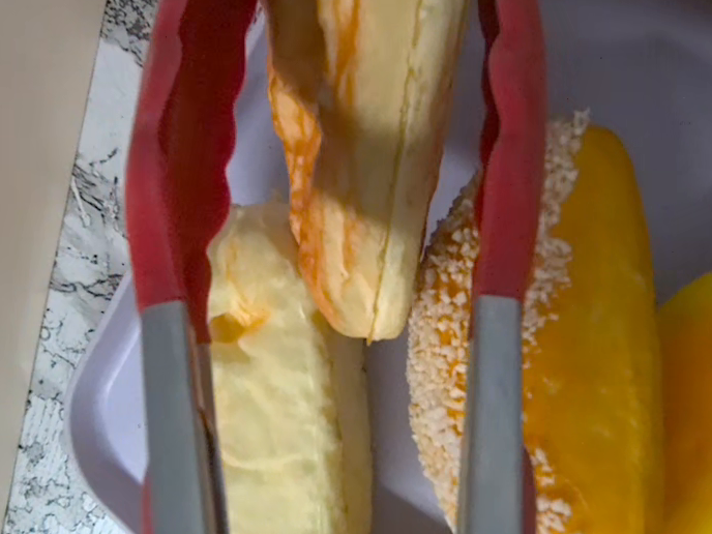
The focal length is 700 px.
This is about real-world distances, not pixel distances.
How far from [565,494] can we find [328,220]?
6.8cm

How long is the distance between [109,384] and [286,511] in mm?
109

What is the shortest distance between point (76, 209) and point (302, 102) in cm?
15.2

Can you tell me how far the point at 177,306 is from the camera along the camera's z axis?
9.0cm

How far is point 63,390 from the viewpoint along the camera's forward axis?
266 mm

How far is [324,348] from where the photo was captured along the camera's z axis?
0.567 ft

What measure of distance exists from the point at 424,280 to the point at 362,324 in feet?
0.068

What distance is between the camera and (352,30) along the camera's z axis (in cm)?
11.6

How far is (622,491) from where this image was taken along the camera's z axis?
13.4 cm

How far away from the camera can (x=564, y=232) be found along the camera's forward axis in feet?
0.481

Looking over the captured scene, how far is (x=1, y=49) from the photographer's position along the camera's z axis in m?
0.209

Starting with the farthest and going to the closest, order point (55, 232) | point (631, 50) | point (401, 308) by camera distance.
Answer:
point (55, 232) > point (631, 50) > point (401, 308)

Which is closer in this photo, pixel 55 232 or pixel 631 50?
pixel 631 50

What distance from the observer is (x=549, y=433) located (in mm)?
135

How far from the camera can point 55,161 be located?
0.245 m

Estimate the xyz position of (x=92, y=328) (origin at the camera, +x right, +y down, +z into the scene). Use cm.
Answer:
(-9.9, 2.3, 25.8)

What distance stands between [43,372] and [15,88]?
0.104 meters

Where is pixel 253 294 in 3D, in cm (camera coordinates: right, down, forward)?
(-2.6, 0.7, 17.2)

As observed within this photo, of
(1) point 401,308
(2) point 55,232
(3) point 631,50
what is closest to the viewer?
(1) point 401,308

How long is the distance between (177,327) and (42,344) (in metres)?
0.204

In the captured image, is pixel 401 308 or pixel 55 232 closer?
pixel 401 308

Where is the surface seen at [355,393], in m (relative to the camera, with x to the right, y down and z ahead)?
(0.000, 0.034, 0.193)
